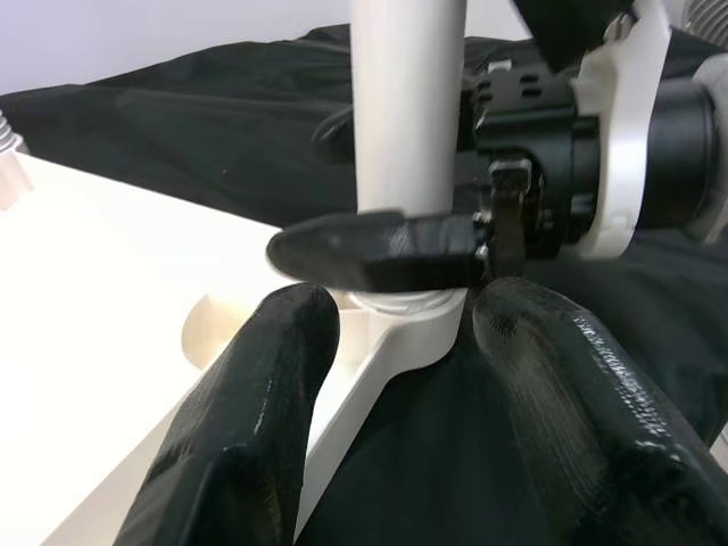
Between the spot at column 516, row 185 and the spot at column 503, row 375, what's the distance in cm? about 6.9 cm
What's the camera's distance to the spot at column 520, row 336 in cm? about 7.8 cm
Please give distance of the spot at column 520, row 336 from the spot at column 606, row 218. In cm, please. about 7.8 cm
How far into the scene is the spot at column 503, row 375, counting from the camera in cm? about 8.8 cm
